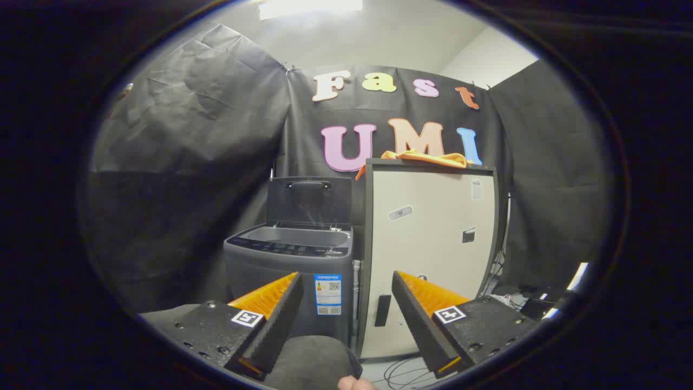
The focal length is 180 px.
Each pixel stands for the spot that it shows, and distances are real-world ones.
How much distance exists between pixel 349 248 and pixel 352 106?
2.837 feet

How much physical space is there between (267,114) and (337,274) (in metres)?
0.867

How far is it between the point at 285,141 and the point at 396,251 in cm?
82.1

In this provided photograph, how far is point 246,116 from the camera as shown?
59.4 centimetres

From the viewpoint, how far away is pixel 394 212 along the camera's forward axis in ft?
1.250

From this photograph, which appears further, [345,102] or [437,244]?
[345,102]

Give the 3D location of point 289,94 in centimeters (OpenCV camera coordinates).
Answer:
(-37.8, -76.3, 85.7)

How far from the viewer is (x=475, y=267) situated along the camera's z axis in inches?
14.67

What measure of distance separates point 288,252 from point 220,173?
1.446 feet

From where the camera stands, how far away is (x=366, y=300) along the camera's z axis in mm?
385

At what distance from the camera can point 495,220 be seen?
1.211 feet

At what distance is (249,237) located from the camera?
508mm

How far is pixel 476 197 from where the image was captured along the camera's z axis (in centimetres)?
37.2

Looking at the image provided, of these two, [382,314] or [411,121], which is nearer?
[382,314]

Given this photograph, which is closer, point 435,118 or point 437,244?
point 437,244

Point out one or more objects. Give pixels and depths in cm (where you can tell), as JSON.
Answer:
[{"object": "grey top-loading washing machine", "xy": [289, 271]}, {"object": "tall white cabinet", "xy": [433, 238], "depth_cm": 37.8}]

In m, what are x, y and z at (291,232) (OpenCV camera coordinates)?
(-0.223, 0.132, 0.636)

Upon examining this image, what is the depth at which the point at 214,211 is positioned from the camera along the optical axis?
51.3cm
